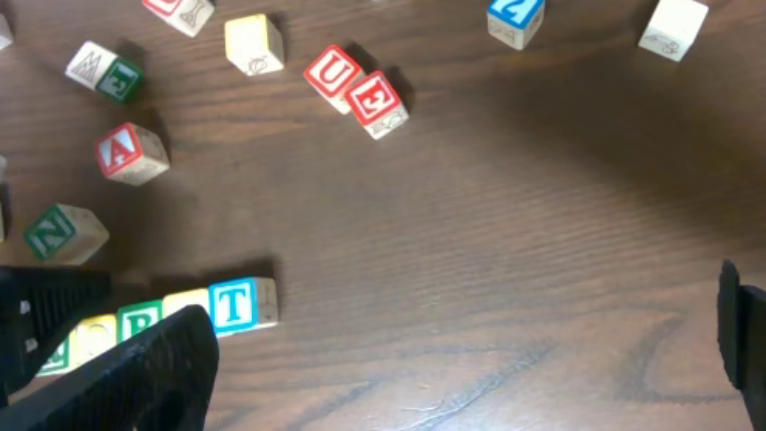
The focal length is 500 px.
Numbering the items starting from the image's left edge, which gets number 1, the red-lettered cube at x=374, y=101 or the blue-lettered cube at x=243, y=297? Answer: the blue-lettered cube
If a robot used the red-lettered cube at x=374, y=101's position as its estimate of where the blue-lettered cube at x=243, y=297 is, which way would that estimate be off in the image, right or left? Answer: right
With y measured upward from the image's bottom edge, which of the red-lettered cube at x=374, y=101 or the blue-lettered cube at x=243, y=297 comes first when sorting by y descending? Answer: the red-lettered cube
